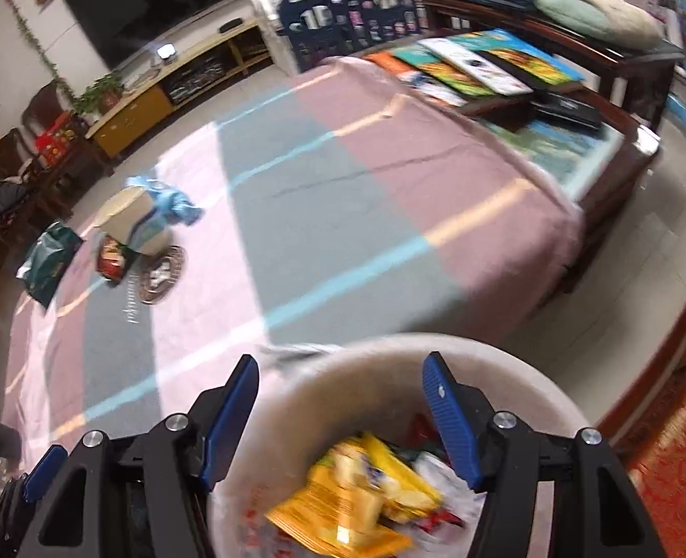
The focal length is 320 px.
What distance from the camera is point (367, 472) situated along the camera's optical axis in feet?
0.74

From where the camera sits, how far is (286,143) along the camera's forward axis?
0.40 meters

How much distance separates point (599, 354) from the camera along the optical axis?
0.54 metres

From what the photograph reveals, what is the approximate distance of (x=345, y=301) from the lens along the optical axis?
25.7cm

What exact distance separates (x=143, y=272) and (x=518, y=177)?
1.490 feet

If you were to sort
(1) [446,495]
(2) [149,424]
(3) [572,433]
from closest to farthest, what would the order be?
1. (3) [572,433]
2. (1) [446,495]
3. (2) [149,424]

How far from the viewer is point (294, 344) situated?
249 mm

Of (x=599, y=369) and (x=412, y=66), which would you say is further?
(x=599, y=369)

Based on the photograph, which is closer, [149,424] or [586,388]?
[149,424]

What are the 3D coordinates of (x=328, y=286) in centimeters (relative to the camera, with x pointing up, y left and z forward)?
(-0.6, 1.3, 26.8)

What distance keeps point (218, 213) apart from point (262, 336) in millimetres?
187

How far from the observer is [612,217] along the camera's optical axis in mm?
390

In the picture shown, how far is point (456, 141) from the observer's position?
12.14 inches

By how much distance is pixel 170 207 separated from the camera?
37.0 cm

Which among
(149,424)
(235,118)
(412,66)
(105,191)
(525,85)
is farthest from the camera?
(105,191)

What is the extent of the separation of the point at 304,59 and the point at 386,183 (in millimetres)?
1419

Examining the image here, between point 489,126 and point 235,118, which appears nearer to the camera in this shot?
point 489,126

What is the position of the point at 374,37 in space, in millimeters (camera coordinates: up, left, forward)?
(1263, -165, 1296)

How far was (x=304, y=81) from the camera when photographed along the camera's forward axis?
0.51 m

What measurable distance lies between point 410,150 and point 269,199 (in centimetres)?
17.0

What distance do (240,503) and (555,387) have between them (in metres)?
0.25

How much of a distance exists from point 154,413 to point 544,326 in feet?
2.46

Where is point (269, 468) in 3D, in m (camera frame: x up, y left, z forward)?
(-0.152, 0.059, 0.217)
